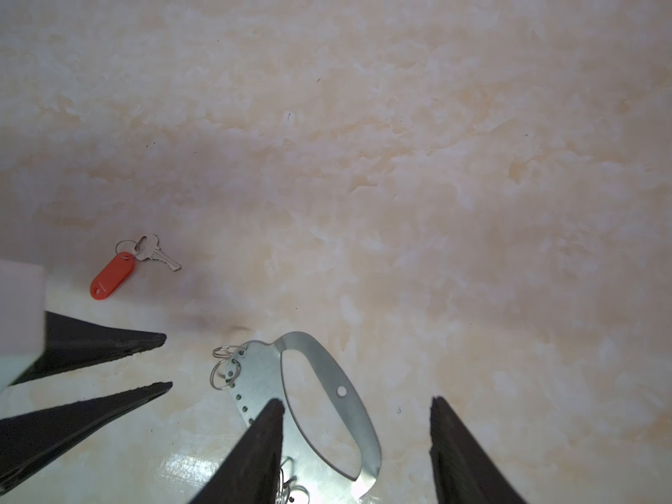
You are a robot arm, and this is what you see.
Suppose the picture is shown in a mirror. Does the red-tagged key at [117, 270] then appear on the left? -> no
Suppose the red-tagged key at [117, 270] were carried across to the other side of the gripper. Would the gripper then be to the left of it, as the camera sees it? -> yes
